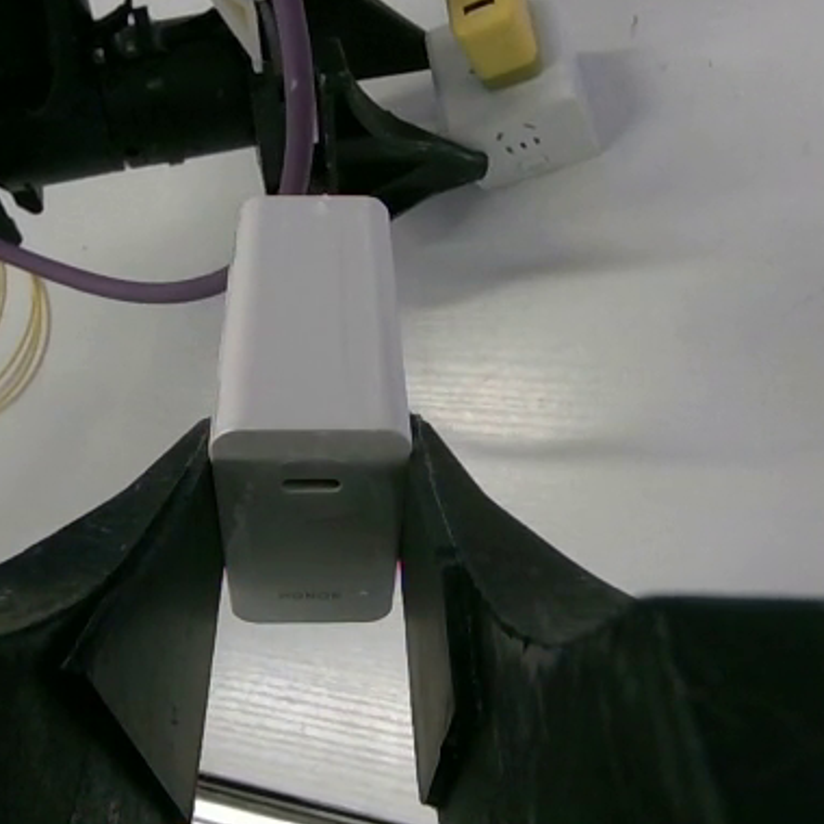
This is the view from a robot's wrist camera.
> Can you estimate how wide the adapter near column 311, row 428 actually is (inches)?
roughly 1.1 in
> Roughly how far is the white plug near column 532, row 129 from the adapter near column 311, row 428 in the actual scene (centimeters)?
roughly 28.0 cm
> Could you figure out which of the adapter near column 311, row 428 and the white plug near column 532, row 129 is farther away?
the white plug
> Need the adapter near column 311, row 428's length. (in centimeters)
roughly 7.5 cm
